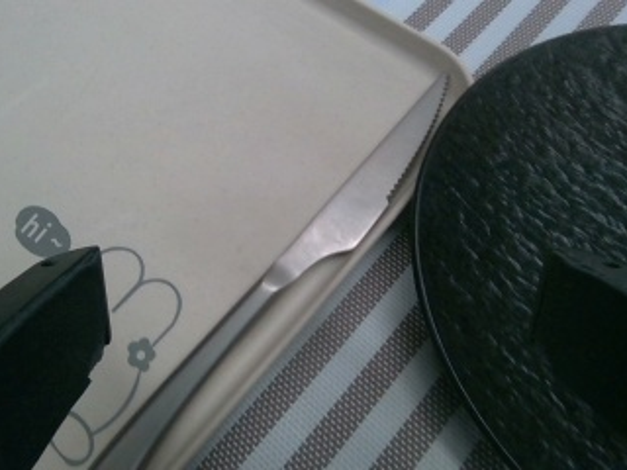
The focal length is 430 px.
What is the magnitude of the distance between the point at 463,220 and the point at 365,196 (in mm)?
40

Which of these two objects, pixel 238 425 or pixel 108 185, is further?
pixel 108 185

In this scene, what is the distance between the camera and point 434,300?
15.0 centimetres

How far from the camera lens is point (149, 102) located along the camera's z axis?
8.01 inches

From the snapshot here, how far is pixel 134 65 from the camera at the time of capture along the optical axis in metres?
0.21

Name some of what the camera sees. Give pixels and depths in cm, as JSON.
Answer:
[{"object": "table knife", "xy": [353, 210], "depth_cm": 18.0}]

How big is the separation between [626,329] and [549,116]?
5.39 inches

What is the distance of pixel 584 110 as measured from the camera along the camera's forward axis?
0.19 meters

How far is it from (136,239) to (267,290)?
2.46 inches

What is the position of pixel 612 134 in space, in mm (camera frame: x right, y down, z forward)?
(122, -42, 185)

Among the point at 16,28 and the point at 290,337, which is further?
the point at 16,28

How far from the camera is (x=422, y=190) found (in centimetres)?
16.4

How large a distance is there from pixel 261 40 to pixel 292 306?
5.48 inches

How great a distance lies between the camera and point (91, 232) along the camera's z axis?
0.590 ft

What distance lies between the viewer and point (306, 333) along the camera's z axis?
167 mm

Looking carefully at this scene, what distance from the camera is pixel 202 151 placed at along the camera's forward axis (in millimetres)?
194

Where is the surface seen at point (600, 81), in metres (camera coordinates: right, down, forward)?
(0.121, -0.065, 0.189)

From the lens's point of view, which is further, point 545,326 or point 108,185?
point 108,185
